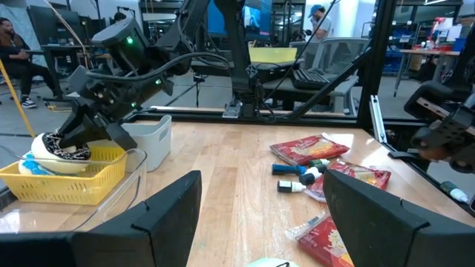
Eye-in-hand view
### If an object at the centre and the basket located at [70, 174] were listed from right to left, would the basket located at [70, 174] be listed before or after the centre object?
after

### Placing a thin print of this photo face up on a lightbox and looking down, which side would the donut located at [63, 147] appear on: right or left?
left

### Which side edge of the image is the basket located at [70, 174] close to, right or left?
left

